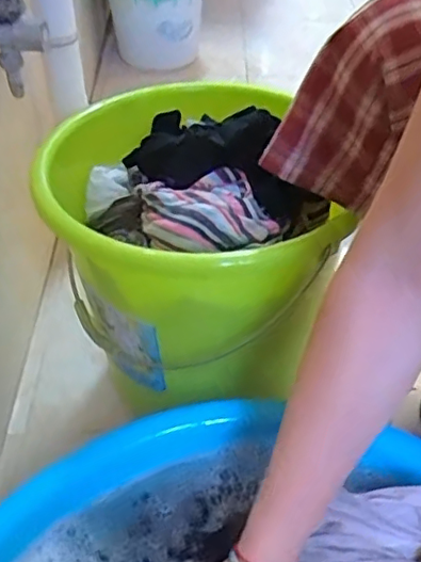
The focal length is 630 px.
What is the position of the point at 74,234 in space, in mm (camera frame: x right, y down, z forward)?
(-110, -37, 520)

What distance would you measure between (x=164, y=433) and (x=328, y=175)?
254 millimetres

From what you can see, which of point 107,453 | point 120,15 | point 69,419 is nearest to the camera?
point 107,453

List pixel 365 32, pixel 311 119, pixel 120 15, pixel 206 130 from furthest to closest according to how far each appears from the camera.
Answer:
pixel 120 15 > pixel 206 130 > pixel 311 119 > pixel 365 32

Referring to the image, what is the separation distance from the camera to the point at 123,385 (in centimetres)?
74.7

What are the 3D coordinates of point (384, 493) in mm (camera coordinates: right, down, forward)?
(131, 160, 459)

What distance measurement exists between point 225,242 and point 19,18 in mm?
317

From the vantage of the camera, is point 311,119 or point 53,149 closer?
point 311,119

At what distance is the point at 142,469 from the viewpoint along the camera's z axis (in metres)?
0.522

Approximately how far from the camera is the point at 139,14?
4.083ft

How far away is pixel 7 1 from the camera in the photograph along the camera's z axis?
2.073ft

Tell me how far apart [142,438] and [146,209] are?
205 mm

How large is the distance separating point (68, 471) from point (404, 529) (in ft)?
0.874

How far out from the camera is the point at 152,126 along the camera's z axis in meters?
0.694

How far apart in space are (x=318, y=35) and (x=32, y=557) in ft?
6.045

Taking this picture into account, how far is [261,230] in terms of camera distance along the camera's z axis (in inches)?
21.43

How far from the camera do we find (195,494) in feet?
1.704

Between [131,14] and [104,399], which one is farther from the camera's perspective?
[131,14]

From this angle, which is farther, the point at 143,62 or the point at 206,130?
the point at 143,62

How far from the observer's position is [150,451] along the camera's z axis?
526mm

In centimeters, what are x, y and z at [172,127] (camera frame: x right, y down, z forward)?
(-4.0, -16.4, 68.7)

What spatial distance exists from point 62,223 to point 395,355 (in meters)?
0.289

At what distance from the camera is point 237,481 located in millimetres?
524
